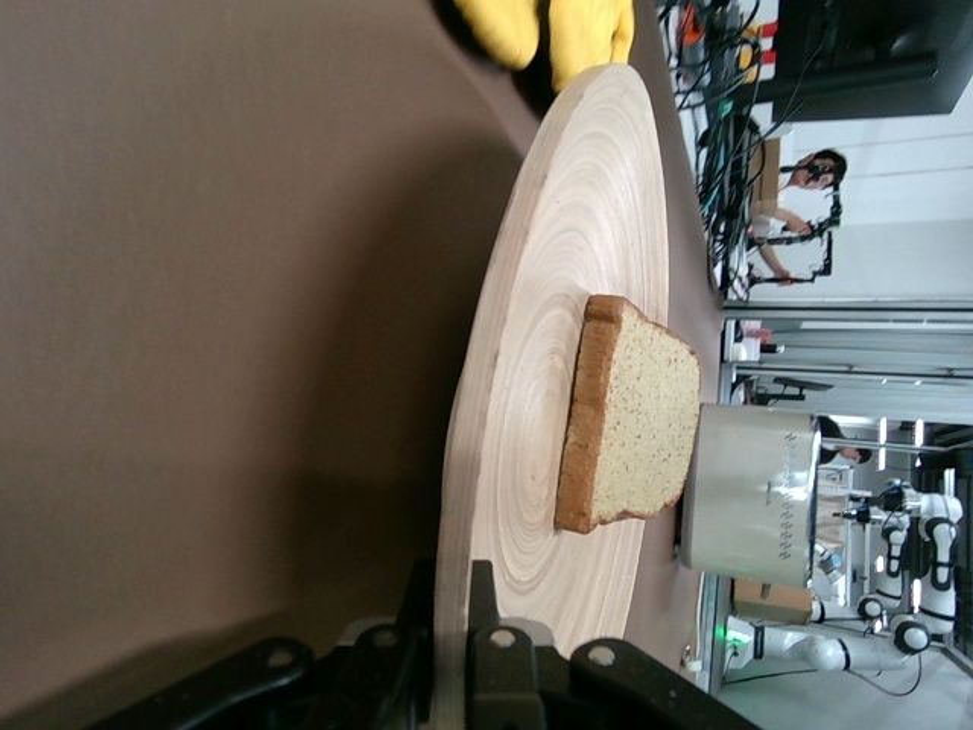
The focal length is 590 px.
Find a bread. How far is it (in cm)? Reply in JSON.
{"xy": [633, 420], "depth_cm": 31.3}
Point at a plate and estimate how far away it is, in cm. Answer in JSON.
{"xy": [563, 303], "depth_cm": 25.3}
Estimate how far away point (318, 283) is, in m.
0.161
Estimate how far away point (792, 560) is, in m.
0.773
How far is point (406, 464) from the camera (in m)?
0.198
